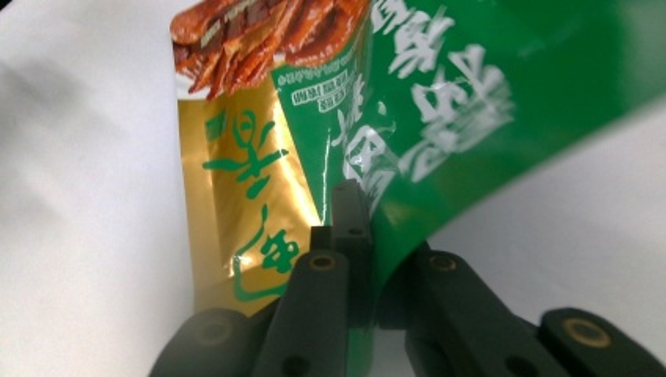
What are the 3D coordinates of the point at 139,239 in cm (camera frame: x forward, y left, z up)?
(16.2, 9.2, -2.5)

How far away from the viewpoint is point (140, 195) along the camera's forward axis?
0.172m

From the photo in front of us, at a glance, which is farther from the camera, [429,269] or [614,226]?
[614,226]

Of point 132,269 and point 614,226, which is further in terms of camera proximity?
point 132,269

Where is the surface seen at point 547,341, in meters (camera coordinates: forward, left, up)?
(0.055, -0.035, -0.025)

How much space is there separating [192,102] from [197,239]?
0.067 meters

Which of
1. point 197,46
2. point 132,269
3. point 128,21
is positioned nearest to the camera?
point 132,269

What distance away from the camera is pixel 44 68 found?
24.5 cm

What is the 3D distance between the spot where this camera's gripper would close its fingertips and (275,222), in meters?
0.031

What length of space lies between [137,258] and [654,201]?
0.199 metres

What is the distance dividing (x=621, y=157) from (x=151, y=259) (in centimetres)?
18.8

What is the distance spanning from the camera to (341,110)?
13.2 cm

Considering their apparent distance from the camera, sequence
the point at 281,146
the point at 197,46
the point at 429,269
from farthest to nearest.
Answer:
the point at 197,46, the point at 281,146, the point at 429,269

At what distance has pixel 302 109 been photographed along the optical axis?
0.464 feet

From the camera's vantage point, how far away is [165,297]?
14.6 cm

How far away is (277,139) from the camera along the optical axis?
0.138 meters

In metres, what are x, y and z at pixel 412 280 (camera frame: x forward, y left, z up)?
(0.076, -0.018, -0.020)

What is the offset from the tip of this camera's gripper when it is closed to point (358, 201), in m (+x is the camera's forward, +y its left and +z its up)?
(-0.018, 0.001, 0.003)

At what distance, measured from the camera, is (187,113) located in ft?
0.541

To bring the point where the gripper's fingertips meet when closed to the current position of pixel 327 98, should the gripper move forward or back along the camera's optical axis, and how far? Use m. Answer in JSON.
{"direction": "forward", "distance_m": 0.026}

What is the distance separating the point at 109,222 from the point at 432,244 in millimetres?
158

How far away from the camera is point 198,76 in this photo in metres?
0.170

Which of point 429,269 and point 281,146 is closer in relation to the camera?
point 429,269

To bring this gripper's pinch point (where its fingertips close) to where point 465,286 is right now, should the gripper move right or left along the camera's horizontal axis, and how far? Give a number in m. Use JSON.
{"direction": "right", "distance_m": 0.017}

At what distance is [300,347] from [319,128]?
9.6 centimetres

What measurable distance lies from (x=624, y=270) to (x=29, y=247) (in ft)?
0.867

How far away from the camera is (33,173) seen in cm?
20.6
